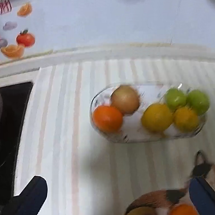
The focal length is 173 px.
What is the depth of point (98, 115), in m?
0.35
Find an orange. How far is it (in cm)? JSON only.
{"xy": [107, 118], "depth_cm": 34.3}
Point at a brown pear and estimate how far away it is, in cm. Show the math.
Location: (125, 103)
Endpoints: (114, 90), (138, 108)
Span in the image = sqrt((138 - 114)^2 + (108 - 90)^2) = 30 px
True span: about 6.5 cm
Depth = focal length * true span / span in the image = 173 * 6.5 / 30 = 37.5 cm
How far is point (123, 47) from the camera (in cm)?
49.3
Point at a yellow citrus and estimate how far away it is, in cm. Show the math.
Location: (157, 117)
Endpoints: (145, 129), (168, 107)
Span in the image = sqrt((168 - 145)^2 + (129 - 107)^2) = 32 px
True span: about 6.8 cm
Depth = focal length * true span / span in the image = 173 * 6.8 / 32 = 36.8 cm
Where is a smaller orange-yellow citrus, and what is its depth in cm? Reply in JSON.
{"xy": [185, 118], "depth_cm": 34.8}
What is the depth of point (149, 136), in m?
0.38
